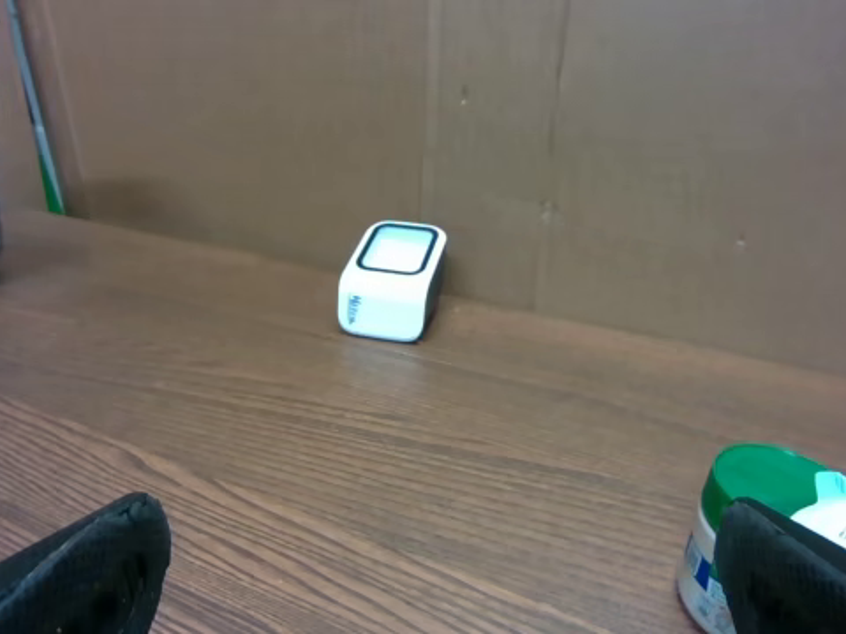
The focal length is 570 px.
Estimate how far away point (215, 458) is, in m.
0.399
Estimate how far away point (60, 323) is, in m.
0.576
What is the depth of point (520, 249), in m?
0.647
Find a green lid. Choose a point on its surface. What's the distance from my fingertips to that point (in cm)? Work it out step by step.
Where the fingertips would meet: pixel (445, 524), depth ~ 9.5 cm
Green lid: pixel (762, 472), depth ~ 27.7 cm
Forward = object depth - fingertip depth = 27.7 - 9.5 = 18.2 cm
Right of the fingertips ~ 15.5 cm
Down from the fingertips ~ 4.3 cm
Straight-line distance = sqrt(forward**2 + right**2 + down**2) = sqrt(18.2**2 + 15.5**2 + 4.3**2) = 24.3 cm
